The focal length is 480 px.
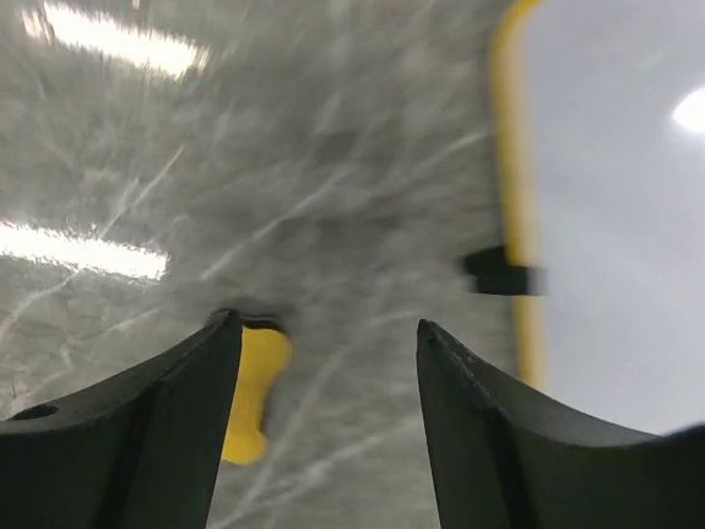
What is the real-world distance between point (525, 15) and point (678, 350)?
15.5 cm

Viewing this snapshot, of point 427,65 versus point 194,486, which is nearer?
point 194,486

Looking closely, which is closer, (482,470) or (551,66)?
(482,470)

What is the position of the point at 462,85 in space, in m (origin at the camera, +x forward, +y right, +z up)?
(0.214, 0.049, 0.079)

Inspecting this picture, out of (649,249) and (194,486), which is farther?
(649,249)

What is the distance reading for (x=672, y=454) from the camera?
38 mm

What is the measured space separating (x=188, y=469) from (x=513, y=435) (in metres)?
0.069

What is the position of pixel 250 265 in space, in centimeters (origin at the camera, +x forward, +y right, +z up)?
(21.8, -4.6, -0.1)

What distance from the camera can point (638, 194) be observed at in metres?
0.190

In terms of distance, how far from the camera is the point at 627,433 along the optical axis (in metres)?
0.067

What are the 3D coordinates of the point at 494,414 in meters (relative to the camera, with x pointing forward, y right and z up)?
(0.080, 0.024, -0.025)

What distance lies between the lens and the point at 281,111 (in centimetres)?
19.9

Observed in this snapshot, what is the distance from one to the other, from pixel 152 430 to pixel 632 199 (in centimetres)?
19.0

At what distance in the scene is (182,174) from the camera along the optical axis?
198 mm

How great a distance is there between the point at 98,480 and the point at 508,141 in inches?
7.41

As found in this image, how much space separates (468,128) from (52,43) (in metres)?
0.171

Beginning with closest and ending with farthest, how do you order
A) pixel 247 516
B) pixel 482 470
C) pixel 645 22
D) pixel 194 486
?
pixel 482 470 → pixel 194 486 → pixel 645 22 → pixel 247 516

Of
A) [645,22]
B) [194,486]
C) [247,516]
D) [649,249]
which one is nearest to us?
[194,486]

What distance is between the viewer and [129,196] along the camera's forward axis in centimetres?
19.6

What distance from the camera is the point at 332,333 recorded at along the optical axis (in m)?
0.239

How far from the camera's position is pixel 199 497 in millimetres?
109

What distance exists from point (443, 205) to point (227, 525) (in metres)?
0.211

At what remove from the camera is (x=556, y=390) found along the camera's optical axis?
9.53 inches
